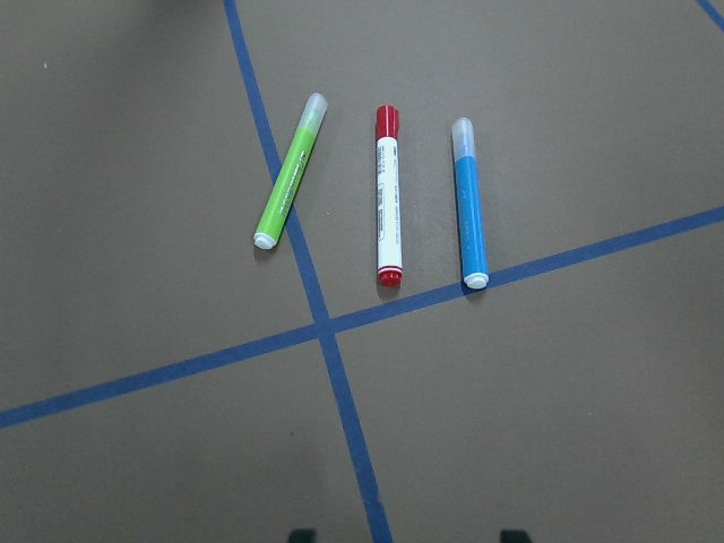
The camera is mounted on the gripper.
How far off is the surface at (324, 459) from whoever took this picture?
approximately 29.4 cm
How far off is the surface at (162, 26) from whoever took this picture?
approximately 45.2 cm
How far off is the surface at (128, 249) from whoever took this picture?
approximately 35.5 cm
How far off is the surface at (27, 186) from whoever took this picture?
approximately 38.0 cm
